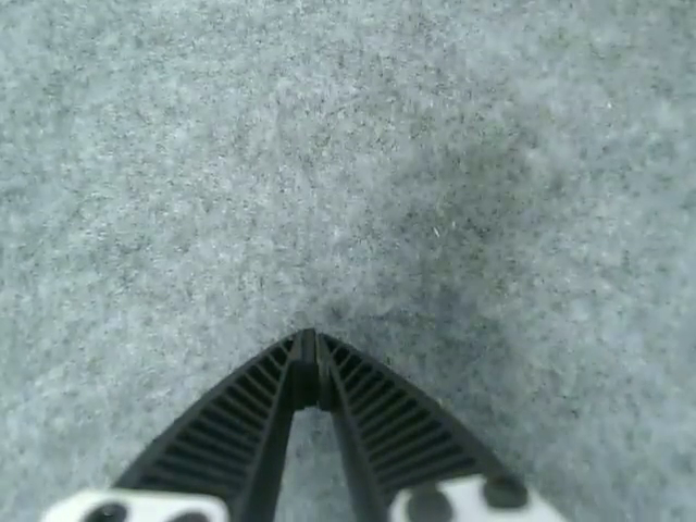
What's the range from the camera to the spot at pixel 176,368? Approx. 14.7 centimetres.
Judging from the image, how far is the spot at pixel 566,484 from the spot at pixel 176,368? Approx. 11.8 centimetres.
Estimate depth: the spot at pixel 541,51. Approx. 18.3 centimetres.
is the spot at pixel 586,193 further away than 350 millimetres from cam No.
